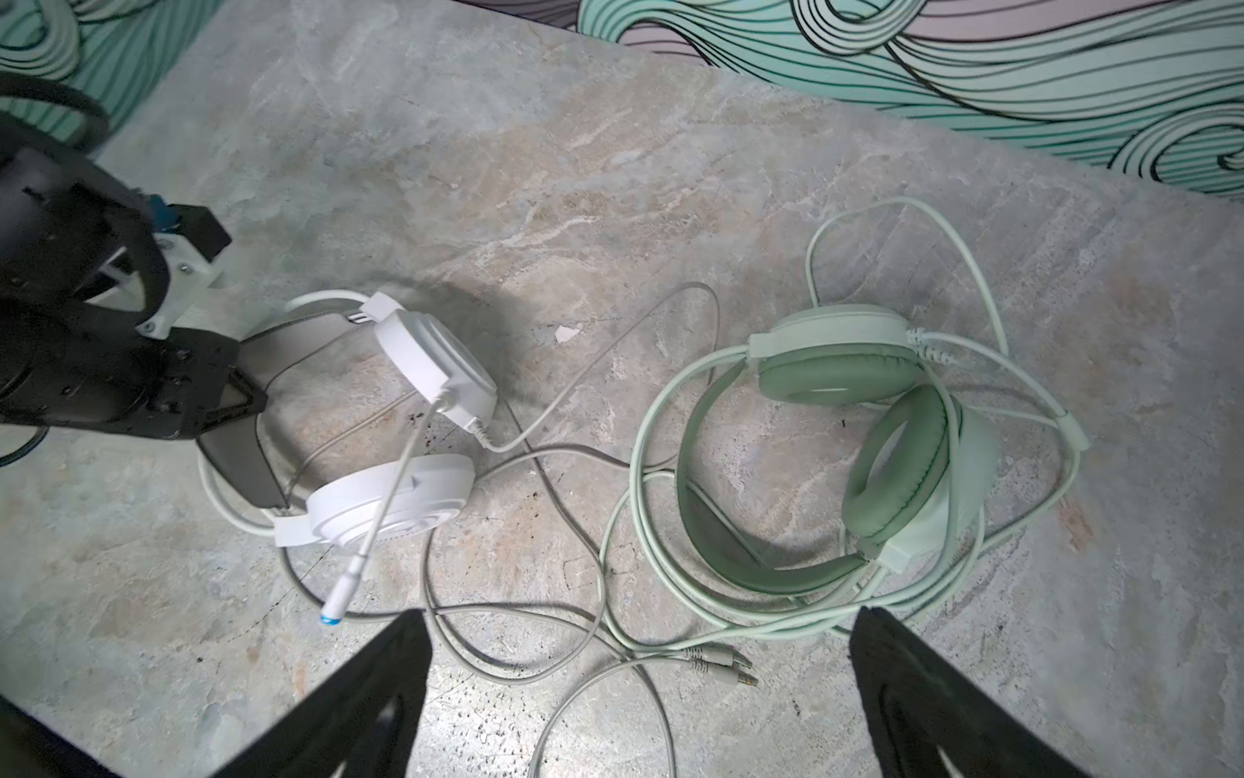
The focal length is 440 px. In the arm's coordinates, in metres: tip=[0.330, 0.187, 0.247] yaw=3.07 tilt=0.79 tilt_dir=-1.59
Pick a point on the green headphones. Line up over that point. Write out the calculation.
Green headphones: at (840, 354)
Going straight down, the gripper lands at: (650, 567)
Offset right in the picture ≈ 0.116 m
Offset up in the picture ≈ 0.117 m
Picture right, in the arm's axes = (cos(yaw), sin(yaw)) = (cos(3.07), sin(3.07)) = (-0.997, 0.072)
Picture up, in the arm's axes = (-sin(yaw), cos(yaw)) = (-0.072, -0.997)
Move = offset right · picture right + offset up · picture up = 0.116 · (-0.997, 0.072) + 0.117 · (-0.072, -0.997) = (-0.124, -0.108) m
Goal = tip + move = (0.330, 0.187) + (-0.124, -0.108) = (0.206, 0.079) m
Distance to move = √((-0.124)² + (-0.108)²) = 0.164 m
Lined up to begin with (within 0.02 m)? 0.164 ≥ 0.02, so no
